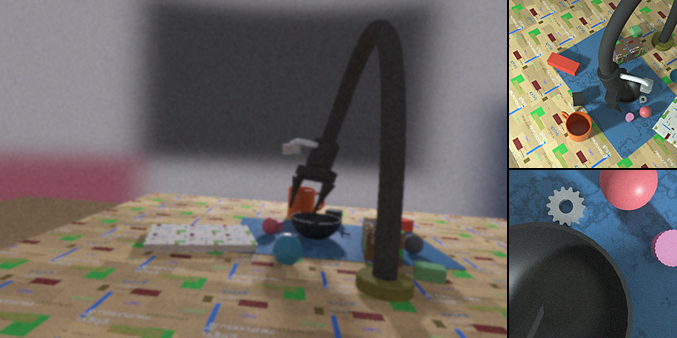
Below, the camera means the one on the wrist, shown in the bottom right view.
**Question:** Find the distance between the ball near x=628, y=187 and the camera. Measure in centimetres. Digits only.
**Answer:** 15.3

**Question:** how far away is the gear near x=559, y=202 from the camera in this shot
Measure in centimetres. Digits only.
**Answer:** 19.1

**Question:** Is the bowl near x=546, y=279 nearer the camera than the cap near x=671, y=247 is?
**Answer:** no

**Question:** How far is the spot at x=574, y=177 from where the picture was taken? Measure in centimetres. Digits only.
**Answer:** 19.7

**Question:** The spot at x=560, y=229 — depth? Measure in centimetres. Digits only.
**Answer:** 15.4

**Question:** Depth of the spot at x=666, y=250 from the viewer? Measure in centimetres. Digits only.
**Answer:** 17.0

